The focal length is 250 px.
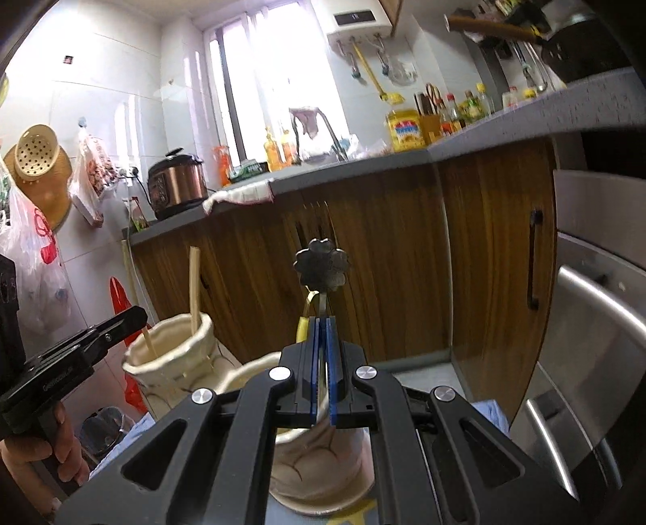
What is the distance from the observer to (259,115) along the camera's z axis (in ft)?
4.190

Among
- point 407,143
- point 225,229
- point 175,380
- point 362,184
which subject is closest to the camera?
point 175,380

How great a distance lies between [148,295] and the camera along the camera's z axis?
0.910 m

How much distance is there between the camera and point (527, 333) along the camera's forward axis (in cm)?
29.3

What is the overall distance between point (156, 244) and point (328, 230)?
676 millimetres

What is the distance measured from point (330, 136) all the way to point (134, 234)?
37.87 inches

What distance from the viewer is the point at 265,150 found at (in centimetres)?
130.5

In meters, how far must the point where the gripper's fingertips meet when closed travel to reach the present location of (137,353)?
0.151

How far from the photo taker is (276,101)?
121.2cm

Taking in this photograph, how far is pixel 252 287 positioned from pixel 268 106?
1.093 meters

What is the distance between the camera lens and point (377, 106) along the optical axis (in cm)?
103.7

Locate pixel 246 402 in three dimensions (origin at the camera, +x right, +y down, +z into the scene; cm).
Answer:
(-2.2, 4.2, 6.5)

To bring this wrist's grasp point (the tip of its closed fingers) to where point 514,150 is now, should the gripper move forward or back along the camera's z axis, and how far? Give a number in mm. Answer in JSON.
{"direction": "forward", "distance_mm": 115}

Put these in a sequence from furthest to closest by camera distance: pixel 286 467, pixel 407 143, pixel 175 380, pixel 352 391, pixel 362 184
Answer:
pixel 407 143, pixel 362 184, pixel 175 380, pixel 286 467, pixel 352 391

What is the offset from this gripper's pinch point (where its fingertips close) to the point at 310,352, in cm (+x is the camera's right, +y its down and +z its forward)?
(-0.5, -0.2, -3.4)

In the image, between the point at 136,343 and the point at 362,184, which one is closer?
the point at 136,343

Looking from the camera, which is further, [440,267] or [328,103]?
[328,103]

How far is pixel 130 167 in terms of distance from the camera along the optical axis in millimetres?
837

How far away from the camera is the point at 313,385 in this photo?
78 millimetres

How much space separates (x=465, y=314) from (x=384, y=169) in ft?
1.552

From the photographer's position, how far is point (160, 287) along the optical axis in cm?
88.8

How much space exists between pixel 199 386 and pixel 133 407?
935 millimetres

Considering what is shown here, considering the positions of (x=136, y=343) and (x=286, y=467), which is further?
(x=136, y=343)

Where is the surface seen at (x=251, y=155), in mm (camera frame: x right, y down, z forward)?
(-412, -661, 1360)

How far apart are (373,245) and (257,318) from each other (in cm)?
47.4

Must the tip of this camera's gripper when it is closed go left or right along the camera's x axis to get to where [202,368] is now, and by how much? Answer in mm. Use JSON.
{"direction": "left", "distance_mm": 78}

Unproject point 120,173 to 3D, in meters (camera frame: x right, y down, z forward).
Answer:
(-0.866, -0.397, 0.767)
